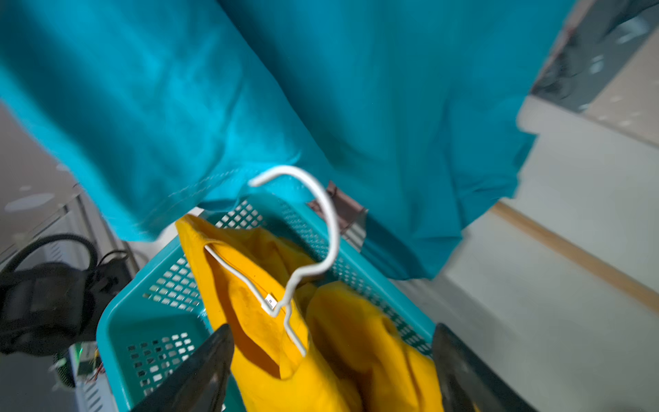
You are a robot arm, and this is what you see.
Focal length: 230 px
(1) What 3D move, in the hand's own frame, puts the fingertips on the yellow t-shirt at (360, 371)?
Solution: 26 mm to the right; 132 mm down; 61 mm forward
